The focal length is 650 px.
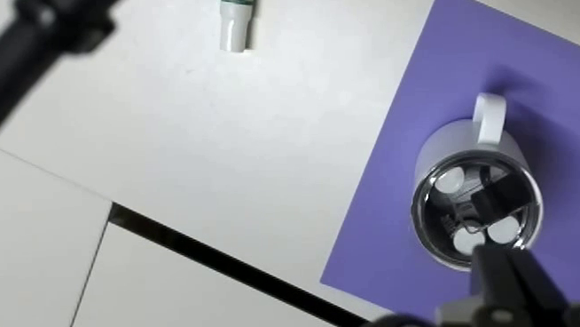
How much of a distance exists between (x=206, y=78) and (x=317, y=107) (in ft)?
0.293

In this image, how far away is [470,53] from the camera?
0.476m

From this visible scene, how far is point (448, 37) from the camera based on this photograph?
0.476 m

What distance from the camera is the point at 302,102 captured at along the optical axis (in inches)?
20.29

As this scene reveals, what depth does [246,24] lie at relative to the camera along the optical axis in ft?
1.628

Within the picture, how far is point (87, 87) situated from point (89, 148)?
51 mm

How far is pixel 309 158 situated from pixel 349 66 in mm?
81

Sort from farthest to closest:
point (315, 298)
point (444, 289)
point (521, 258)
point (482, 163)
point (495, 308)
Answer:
point (315, 298), point (444, 289), point (482, 163), point (521, 258), point (495, 308)

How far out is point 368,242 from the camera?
1.761 ft

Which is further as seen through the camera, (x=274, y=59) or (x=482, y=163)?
(x=274, y=59)

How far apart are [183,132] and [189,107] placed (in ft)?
0.072

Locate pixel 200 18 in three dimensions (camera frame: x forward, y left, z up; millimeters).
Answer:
(514, 64, 108)

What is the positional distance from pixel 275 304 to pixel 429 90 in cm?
23.2

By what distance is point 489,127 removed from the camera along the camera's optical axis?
41.5 centimetres

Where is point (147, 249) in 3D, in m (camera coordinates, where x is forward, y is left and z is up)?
(0.584, 0.121, -0.075)

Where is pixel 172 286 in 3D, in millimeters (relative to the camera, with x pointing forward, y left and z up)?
(590, 102, -109)

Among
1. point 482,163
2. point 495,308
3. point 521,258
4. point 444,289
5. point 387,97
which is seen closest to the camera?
point 495,308

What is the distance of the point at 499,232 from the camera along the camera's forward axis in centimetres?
41.6

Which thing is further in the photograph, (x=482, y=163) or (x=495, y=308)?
(x=482, y=163)

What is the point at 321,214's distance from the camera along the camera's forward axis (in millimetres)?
539

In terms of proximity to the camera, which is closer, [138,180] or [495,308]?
[495,308]

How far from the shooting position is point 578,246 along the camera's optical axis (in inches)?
19.59

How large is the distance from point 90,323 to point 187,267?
0.113m
